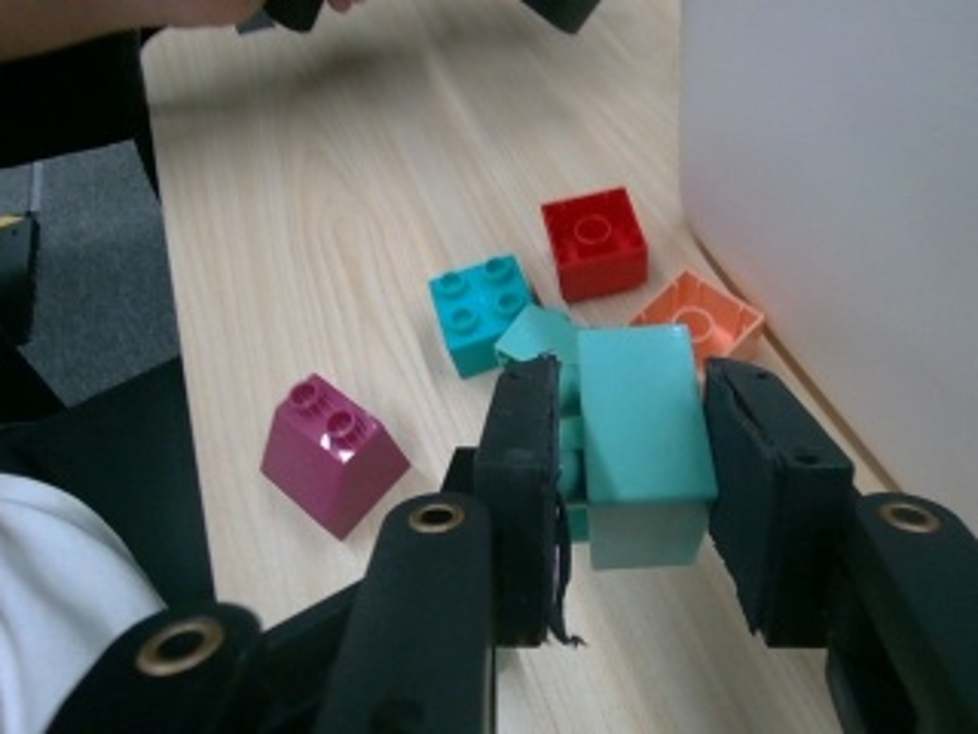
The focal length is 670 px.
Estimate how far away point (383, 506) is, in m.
0.207
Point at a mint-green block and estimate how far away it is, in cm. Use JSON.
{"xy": [649, 466], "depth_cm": 9.4}
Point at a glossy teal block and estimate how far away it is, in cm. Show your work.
Location: (481, 298)
Edge pixels: (441, 330), (531, 300)
Apparent span = sqrt((531 - 441)^2 + (330 - 300)^2) = 95 px
Actual span: about 3.1 cm
Distance = focal length * actual span / apparent span = 670 * 3.1 / 95 = 21.9 cm
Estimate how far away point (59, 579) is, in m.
0.234
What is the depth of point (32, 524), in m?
0.249
